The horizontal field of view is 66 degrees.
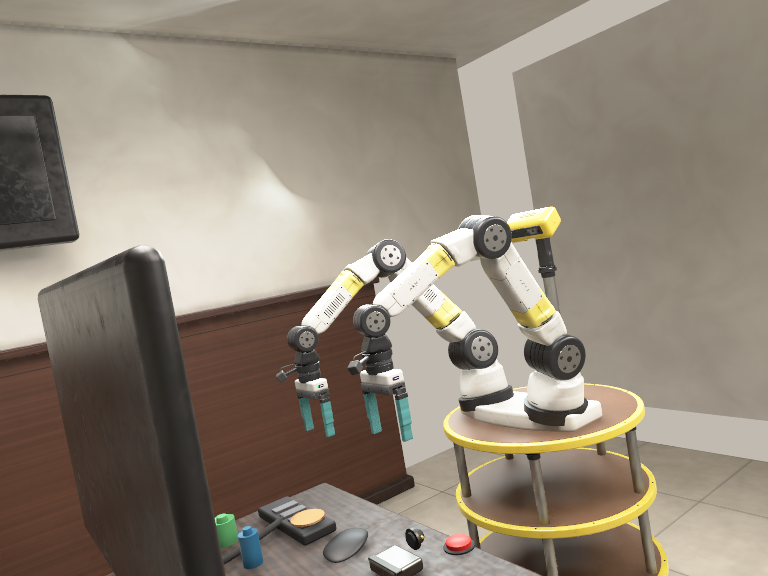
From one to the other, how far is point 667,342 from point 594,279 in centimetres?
69.5

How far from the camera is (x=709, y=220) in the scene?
12.332 feet

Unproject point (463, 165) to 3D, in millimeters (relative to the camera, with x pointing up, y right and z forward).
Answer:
(857, 556, 4132)

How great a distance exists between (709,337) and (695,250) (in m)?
0.581

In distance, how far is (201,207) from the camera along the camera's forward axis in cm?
303.2

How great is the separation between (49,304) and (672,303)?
157.23 inches

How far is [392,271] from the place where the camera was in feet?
5.696

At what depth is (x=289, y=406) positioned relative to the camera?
3204 millimetres

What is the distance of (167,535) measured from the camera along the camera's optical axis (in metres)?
0.545

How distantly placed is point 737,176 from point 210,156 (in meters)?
3.091

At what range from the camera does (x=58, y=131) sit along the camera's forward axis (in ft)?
8.071

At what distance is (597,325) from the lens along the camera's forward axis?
455.3cm

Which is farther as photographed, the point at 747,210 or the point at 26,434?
the point at 747,210

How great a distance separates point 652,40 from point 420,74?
152.1 centimetres

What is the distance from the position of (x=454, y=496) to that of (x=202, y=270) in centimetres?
188.4

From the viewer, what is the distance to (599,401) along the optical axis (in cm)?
174.3

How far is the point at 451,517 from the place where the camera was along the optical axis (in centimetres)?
313.0

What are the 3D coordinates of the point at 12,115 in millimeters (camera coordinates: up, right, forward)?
(684, -1474, 2343)

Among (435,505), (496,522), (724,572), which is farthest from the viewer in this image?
(435,505)

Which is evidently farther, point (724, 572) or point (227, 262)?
point (227, 262)

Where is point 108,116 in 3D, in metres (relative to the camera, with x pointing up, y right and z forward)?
(0.812, -1.304, 2.795)

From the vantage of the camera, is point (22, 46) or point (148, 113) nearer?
point (22, 46)

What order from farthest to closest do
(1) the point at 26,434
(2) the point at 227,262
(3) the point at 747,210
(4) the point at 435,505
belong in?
(3) the point at 747,210, (4) the point at 435,505, (2) the point at 227,262, (1) the point at 26,434
